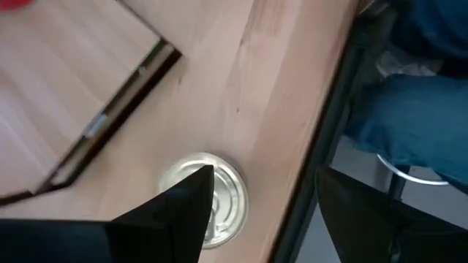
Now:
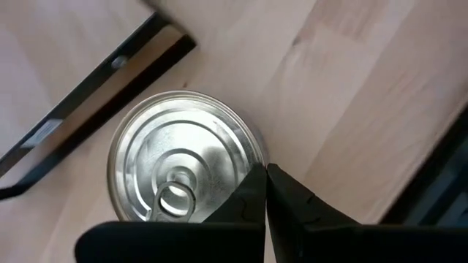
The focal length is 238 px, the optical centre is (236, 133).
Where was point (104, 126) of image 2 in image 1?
[128, 119]
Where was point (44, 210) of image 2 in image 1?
[91, 192]
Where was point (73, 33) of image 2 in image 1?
[112, 58]
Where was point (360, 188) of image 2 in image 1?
[295, 116]
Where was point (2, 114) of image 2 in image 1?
[69, 117]
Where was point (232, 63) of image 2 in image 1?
[207, 61]
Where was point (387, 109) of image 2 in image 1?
[299, 69]
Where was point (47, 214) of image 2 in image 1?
[94, 195]
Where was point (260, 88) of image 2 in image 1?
[226, 72]
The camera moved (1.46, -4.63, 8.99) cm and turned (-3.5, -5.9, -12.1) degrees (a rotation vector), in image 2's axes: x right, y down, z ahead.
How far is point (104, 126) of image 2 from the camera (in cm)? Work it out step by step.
Same point in image 1: (128, 119)
Lens distortion: small
With the camera's turn undone = (128, 119) rotated by (3.5, 5.9, 12.1) degrees = (162, 86)
Parallax in x = 162 − 104 = 58 px
Pixels from centre = 162 − 236 = -74 px
Depth = (focal length × move right − pixels from centre × move ahead) ÷ parallax = (238 × 1.46 − (-74) × 8.99) ÷ 58 = (347.48 − (-665.26)) ÷ 58 = 1012.74 ÷ 58 = 17.5 cm
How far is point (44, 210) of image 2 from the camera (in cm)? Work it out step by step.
Same point in image 1: (91, 192)
Lens distortion: small
With the camera's turn undone = (91, 192) rotated by (3.5, 5.9, 12.1) degrees = (117, 147)
Parallax in x = 117 − 44 = 73 px
Pixels from centre = 117 − 236 = -119 px
Depth = (focal length × move right − pixels from centre × move ahead) ÷ parallax = (238 × 1.46 − (-119) × 8.99) ÷ 73 = (347.48 − (-1069.81)) ÷ 73 = 1417.29 ÷ 73 = 19.4 cm
